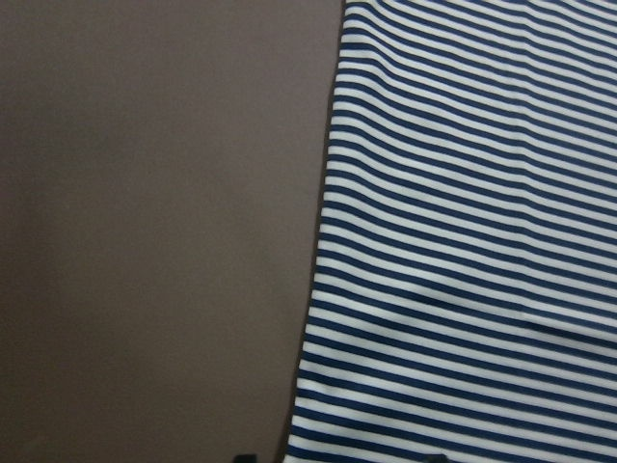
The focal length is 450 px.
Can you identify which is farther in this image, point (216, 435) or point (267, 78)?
point (267, 78)

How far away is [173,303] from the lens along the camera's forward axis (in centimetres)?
16.2

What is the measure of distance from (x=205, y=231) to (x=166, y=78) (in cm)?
6.3

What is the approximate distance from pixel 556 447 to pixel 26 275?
0.21m

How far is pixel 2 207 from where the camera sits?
0.520 ft

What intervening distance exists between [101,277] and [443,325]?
0.426ft

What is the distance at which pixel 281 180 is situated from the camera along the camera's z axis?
6.94 inches

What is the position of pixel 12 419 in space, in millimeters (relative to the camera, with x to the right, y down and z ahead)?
(-98, 61, 147)

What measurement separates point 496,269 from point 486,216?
23 mm

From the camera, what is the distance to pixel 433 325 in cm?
17.6

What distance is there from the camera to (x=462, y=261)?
18.5 cm

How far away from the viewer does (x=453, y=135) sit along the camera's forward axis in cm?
19.7

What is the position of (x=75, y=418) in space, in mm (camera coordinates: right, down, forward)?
(-79, 62, 150)

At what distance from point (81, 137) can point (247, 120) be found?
0.06m

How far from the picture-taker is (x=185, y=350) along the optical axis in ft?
0.52

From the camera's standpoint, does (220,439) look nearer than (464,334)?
Yes

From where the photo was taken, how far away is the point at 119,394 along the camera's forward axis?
6.05 inches

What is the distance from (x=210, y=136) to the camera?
0.17m

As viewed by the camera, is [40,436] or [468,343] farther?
[468,343]

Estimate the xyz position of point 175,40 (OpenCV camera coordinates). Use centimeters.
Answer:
(-5.3, -7.8, 18.0)

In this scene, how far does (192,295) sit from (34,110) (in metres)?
0.09
